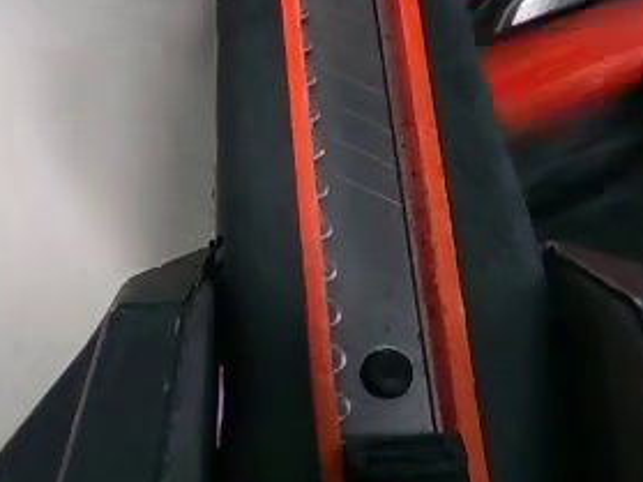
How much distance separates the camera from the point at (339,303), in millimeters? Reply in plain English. Along the camera's viewing axis, the point at (339,303) is 90 mm out.
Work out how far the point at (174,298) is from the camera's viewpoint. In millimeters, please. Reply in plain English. The point at (174,298) has a depth from the camera of 82 mm.
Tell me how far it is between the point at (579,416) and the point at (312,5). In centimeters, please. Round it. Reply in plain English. The Euclidean distance from the point at (579,416) to the point at (312,5) measures 6 cm.
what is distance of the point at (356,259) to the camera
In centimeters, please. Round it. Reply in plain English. The point at (356,259) appears at a camera distance of 9 cm.
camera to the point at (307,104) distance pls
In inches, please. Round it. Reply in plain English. Along the camera's viewing axis, the point at (307,104) is 4 in out.
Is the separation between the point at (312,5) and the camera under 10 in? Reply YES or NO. YES.
